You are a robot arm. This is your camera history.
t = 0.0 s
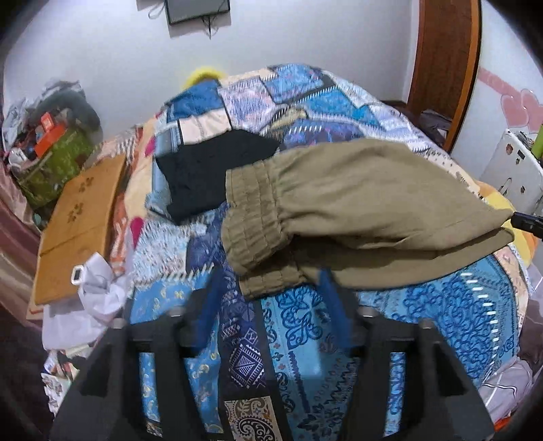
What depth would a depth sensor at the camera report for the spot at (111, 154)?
646 mm.

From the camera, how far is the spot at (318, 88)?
614 mm.

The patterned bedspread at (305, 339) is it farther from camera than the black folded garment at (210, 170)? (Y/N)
N.

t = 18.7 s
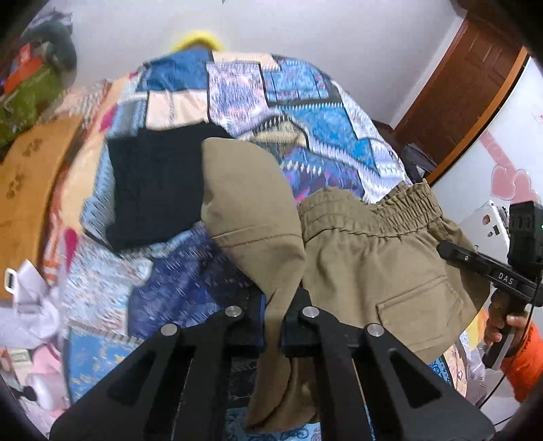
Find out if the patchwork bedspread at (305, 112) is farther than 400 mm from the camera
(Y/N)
Y.

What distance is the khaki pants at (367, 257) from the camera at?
156 mm.

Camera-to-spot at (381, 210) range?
198 mm.

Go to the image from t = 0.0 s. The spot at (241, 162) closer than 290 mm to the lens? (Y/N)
N.

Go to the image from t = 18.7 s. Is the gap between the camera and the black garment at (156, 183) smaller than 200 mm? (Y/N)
N.

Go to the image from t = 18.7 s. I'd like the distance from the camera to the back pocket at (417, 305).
129 mm.

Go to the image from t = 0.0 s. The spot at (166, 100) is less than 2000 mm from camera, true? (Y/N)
Y.

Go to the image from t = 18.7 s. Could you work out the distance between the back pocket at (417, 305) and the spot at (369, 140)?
498 mm.

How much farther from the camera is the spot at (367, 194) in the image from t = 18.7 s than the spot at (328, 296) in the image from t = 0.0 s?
289 mm.

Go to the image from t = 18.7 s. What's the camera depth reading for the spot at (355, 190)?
348 mm.

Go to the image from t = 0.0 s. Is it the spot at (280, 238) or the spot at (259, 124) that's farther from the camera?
The spot at (259, 124).

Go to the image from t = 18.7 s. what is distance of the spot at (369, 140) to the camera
505 mm.

